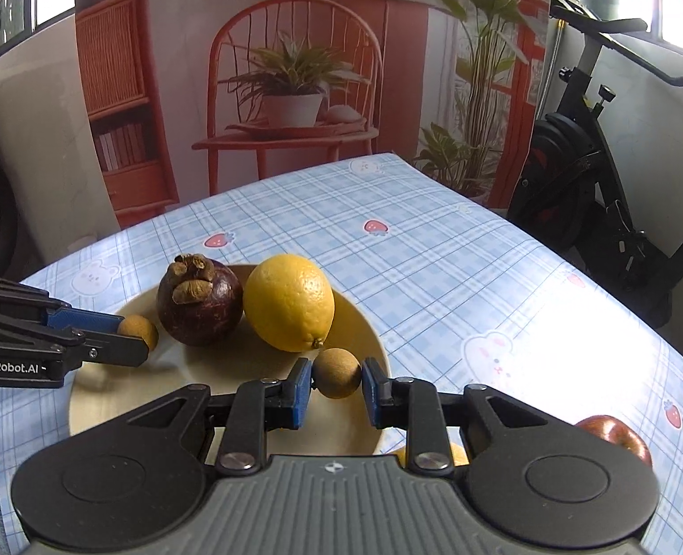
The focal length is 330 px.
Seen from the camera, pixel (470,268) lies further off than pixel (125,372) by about 11.3 cm.
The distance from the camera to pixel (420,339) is 22.6 cm.
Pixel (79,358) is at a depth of 11.5 cm.
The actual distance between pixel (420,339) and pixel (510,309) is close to 9.1 cm.
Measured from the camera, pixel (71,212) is 93.2 cm away.
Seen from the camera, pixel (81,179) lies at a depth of 89.4 cm.
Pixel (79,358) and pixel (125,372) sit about 7.3 cm from each other.
